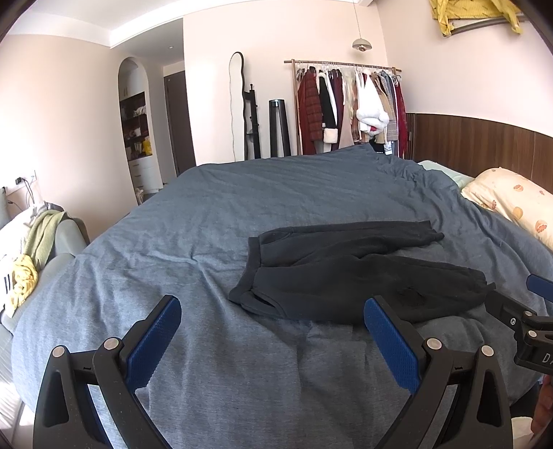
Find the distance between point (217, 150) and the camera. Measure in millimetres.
The camera is separated from point (217, 150) by 2087 mm.
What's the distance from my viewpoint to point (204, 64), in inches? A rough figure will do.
Point (204, 64) has a depth from the camera of 67 in.
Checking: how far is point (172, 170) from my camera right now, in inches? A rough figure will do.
From the lens, point (172, 170) is about 140 in away.
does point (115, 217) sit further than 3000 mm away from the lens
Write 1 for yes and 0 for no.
0
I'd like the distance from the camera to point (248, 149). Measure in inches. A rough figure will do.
Point (248, 149) is at a depth of 81 in.
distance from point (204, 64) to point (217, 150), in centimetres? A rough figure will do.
Going straight from point (204, 64) to point (217, 150) covers 94 cm.
